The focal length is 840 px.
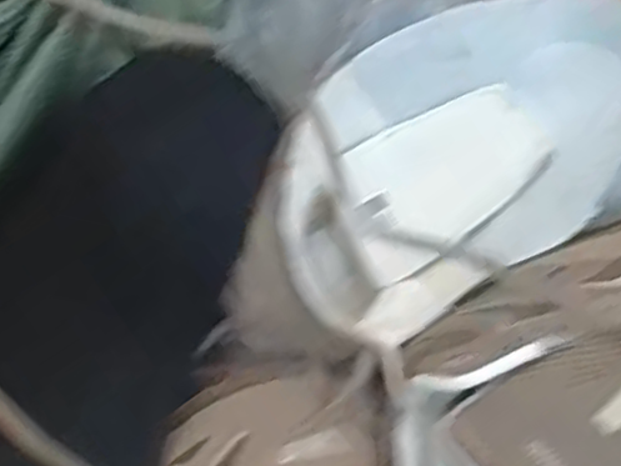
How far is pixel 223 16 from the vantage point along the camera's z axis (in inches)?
22.48

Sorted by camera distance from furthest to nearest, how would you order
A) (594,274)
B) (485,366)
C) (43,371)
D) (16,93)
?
(43,371)
(16,93)
(594,274)
(485,366)

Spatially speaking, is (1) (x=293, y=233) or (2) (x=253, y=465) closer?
(2) (x=253, y=465)

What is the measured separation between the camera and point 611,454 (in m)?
0.35

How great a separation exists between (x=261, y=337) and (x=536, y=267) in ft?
0.52

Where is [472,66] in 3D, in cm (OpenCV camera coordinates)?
(9.8, -9.9, 51.4)

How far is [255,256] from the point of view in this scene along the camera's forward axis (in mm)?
454

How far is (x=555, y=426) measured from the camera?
1.188ft

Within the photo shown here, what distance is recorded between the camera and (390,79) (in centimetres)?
51.5

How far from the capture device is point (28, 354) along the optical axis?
25.46 inches

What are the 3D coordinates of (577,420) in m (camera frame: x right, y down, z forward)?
(0.118, 0.083, 0.362)

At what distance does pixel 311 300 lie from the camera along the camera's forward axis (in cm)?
44.9

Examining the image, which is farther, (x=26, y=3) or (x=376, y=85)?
(x=376, y=85)

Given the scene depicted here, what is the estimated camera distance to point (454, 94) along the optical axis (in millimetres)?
521

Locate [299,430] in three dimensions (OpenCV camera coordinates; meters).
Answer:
(-0.006, 0.102, 0.423)

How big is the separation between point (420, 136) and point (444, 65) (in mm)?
44

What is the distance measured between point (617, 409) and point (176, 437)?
22.8 centimetres

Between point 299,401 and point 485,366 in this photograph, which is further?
point 299,401

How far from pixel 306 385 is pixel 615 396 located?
0.521 ft

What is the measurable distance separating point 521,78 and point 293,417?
0.25 m

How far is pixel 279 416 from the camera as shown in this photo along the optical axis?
0.43 meters

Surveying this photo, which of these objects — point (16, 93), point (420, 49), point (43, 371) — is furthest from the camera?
point (43, 371)

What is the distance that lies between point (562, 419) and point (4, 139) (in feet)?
1.04
